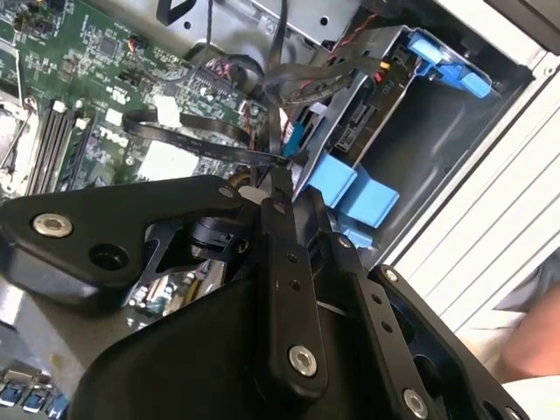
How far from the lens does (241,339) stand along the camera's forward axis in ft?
0.234

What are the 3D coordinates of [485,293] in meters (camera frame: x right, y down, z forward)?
(0.271, 0.111, 0.452)

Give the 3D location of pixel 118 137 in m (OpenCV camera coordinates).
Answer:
(-0.148, -0.066, 0.316)

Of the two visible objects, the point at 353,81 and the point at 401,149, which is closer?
the point at 353,81

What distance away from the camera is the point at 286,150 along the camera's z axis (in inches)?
9.62

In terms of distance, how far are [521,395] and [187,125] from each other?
27.19 inches

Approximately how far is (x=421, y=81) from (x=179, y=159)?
8.60 inches

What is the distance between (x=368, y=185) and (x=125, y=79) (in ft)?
0.745

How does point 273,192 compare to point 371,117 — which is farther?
point 371,117

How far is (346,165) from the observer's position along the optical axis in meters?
0.196

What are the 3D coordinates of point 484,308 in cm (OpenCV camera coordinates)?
(27.7, 13.4, 46.4)

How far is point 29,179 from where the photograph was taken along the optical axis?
32.1 cm

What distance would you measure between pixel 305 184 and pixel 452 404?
136mm

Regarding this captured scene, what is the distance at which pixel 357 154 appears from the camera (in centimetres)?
19.7

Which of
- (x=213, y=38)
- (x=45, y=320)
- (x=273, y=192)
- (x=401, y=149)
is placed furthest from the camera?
(x=213, y=38)

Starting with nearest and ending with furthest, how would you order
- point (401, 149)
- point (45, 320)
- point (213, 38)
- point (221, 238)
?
1. point (45, 320)
2. point (221, 238)
3. point (401, 149)
4. point (213, 38)

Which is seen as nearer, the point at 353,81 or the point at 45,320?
the point at 45,320

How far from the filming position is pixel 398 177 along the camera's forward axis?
0.244m

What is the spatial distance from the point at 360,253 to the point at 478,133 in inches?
4.05

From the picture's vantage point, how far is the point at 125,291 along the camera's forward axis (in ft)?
0.215

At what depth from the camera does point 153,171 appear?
1.067 ft

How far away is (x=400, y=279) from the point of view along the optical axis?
116 mm

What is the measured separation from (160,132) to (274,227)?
9.6cm
